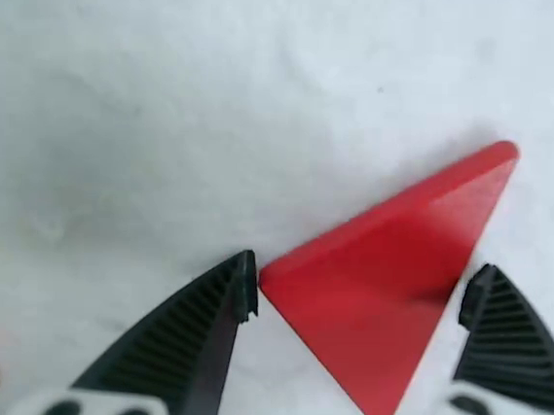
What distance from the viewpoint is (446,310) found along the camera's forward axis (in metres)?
0.12

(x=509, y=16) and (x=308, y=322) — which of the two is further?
(x=308, y=322)

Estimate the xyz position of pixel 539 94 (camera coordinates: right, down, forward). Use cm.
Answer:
(5.7, -2.4, 9.5)

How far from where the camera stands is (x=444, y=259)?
4.43 inches

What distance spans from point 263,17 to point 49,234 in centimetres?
8.0

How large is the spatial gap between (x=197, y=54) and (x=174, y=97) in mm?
11

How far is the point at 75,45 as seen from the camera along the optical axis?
96mm

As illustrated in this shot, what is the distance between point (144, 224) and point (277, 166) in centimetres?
3.9

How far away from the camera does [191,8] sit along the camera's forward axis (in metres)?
0.09

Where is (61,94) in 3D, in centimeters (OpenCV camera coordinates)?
(-4.9, -2.6, 10.1)

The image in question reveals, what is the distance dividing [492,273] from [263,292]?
59 mm

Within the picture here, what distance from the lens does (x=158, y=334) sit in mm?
95

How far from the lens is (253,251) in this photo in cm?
11.8

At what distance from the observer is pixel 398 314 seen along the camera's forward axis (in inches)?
4.83

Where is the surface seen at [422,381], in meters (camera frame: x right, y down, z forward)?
(0.045, 0.054, 0.137)

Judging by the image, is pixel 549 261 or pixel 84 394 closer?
pixel 84 394

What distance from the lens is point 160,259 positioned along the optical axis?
12.1cm

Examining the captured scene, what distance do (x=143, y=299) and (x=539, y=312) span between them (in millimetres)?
113

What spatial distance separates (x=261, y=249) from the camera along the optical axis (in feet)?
0.38

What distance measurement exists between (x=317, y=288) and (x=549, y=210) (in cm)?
6.1
